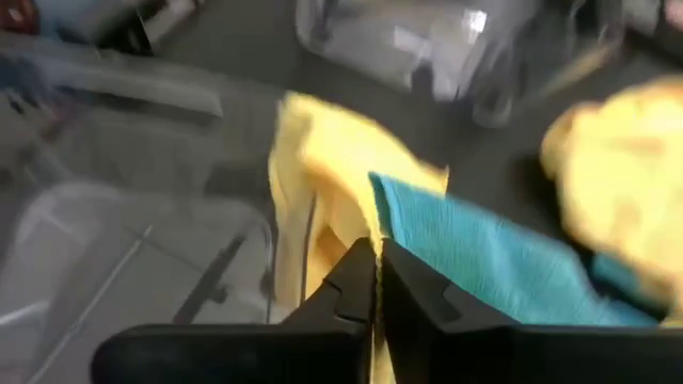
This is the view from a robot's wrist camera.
Q1. Estimate the distance from the camera to pixel (x=495, y=195).
A1. approximately 31.4 centimeters

Q2. Which one is more distant from the lens: pixel (x=14, y=318) or pixel (x=410, y=331)?
A2. pixel (x=14, y=318)

Q3. What is the distance between the camera and pixel (x=127, y=32)?
A3. approximately 24.0 centimeters

Q4. How much farther from the camera is pixel (x=644, y=84) than pixel (x=514, y=118)?
A4. approximately 9.7 centimeters

Q5. Tell me how far into the scene pixel (x=638, y=56) sits, measured from the camera.
A5. approximately 47.4 centimeters

Q6. Measure pixel (x=14, y=318) to pixel (x=514, y=118), straight line.
A6. approximately 43.1 centimeters

Q7. For the log: distance between pixel (x=638, y=56) and pixel (x=495, y=195)?
A7. approximately 36.9 centimeters

